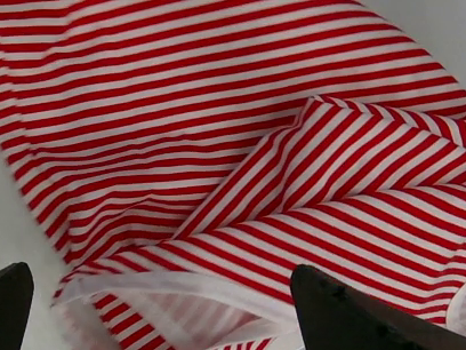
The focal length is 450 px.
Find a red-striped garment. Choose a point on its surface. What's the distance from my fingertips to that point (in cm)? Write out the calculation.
Where the fingertips would meet: at (165, 279), depth: about 14.9 cm
Red-striped garment: at (213, 125), depth: about 28.6 cm
Ahead = object depth - fingertip depth = 28.6 - 14.9 = 13.7 cm
Right of the fingertips: about 2.9 cm
Down from the fingertips: about -8.1 cm
Total distance = sqrt(ahead^2 + right^2 + down^2) = sqrt(13.7^2 + 2.9^2 + (-8.1)^2) = 16.2 cm
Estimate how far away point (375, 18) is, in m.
0.271
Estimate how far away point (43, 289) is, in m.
0.281
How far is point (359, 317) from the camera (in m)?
0.102
